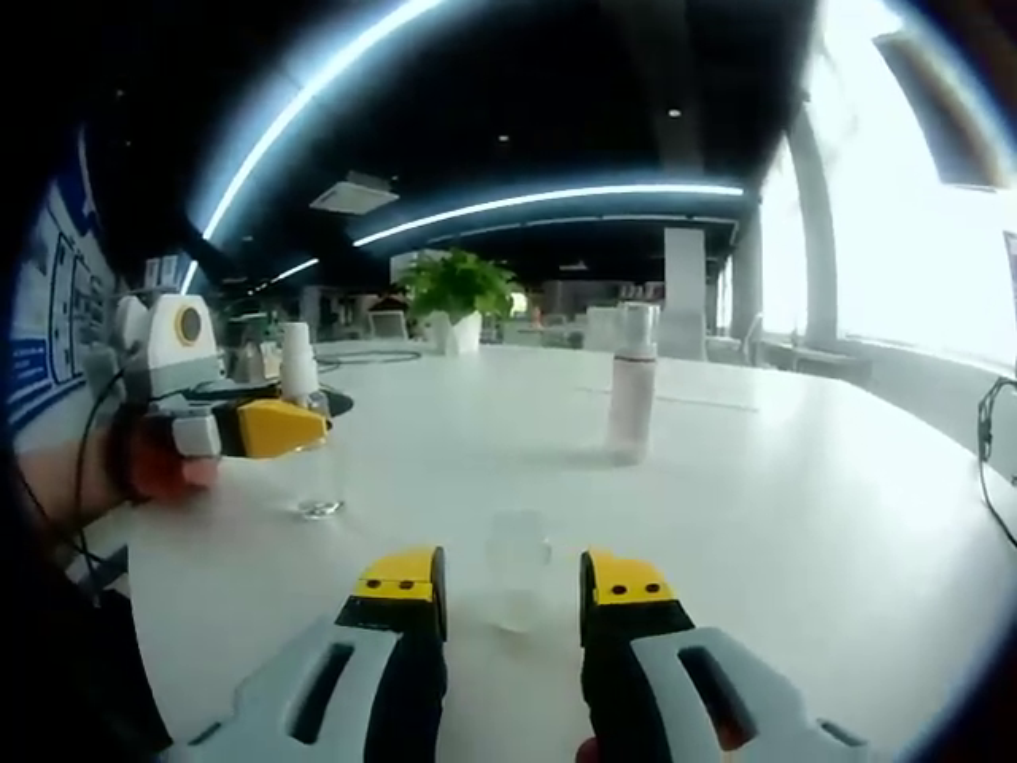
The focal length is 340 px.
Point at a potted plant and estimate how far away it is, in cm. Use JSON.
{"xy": [461, 286], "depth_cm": 88.2}
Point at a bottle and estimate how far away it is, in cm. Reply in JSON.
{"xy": [633, 382], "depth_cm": 24.7}
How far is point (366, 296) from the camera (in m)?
4.87
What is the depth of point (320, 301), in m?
4.70
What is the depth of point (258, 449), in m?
0.13
